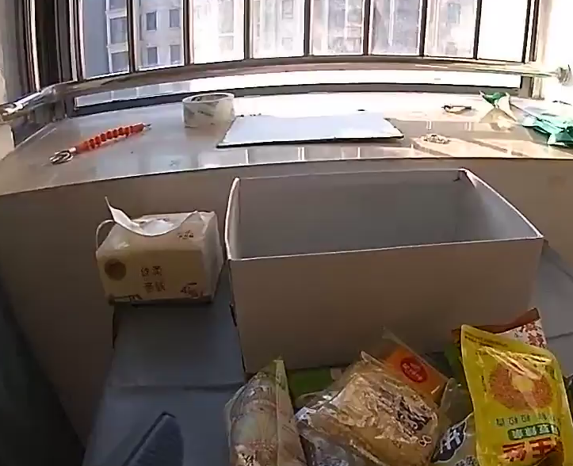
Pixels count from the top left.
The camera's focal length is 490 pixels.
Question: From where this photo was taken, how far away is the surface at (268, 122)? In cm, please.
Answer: 83.7 cm

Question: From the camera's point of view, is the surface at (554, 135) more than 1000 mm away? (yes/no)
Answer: No

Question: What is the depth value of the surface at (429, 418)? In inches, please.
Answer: 12.2 in

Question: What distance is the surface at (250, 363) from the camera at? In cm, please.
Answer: 43.5 cm

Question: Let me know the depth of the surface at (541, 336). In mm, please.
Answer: 349 mm

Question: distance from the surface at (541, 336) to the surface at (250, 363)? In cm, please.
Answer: 25.7 cm

